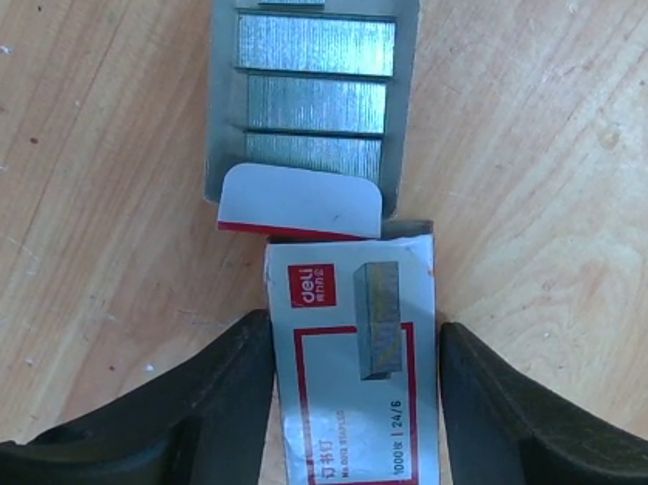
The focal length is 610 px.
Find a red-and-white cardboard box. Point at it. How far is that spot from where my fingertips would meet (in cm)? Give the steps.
Where the fingertips would meet: pixel (354, 330), depth: about 14.9 cm
Red-and-white cardboard box: pixel (350, 303), depth: about 13.3 cm
Ahead = object depth - fingertip depth = 13.3 - 14.9 = -1.6 cm
Right of the fingertips: about -0.1 cm
Down from the fingertips: about -0.8 cm
Straight-line distance = sqrt(ahead^2 + right^2 + down^2) = sqrt((-1.6)^2 + (-0.1)^2 + (-0.8)^2) = 1.8 cm
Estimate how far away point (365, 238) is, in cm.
12.9
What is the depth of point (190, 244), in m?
0.15
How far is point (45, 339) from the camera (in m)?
0.15
